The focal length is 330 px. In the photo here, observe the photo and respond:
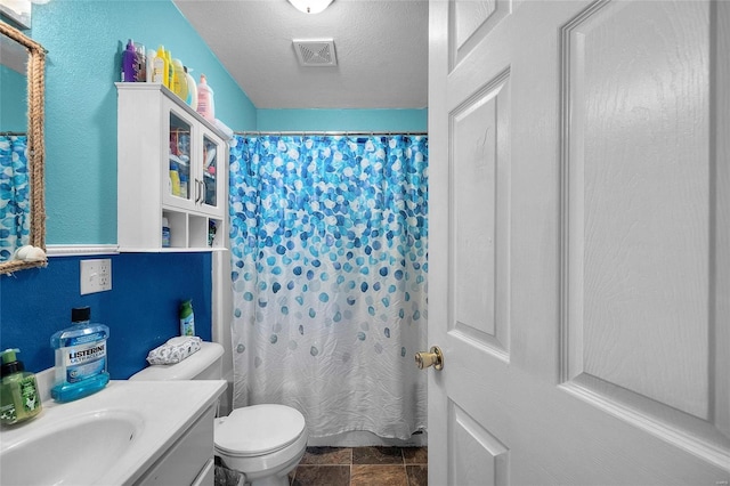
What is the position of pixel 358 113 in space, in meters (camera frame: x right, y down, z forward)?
(-0.06, -1.14, 2.89)

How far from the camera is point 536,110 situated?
56cm

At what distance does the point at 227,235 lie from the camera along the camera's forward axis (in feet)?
6.85

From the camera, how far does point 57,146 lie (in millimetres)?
1013

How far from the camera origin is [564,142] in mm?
515

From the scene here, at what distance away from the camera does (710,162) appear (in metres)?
0.35

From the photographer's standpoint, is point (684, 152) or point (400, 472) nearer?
point (684, 152)

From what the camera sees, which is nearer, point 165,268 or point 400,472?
point 165,268

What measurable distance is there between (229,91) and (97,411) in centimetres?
208

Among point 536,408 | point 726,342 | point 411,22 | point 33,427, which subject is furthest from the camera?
point 411,22

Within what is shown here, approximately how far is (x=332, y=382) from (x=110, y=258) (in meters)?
1.39

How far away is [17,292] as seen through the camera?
894 millimetres

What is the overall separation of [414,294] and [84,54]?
1.84m

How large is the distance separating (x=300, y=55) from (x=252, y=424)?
2.10 m

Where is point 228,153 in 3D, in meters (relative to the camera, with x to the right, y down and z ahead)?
(-0.84, -0.55, 2.03)

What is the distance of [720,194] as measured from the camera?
1.13ft

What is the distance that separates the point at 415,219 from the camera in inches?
80.2

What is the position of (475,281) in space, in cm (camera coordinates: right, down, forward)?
(25, 9, 73)

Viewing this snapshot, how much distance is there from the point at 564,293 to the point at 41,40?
4.91 ft

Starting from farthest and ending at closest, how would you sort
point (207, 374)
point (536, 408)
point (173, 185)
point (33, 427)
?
point (207, 374) > point (173, 185) > point (33, 427) > point (536, 408)

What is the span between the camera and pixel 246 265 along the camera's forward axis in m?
2.00

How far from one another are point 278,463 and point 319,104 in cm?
254
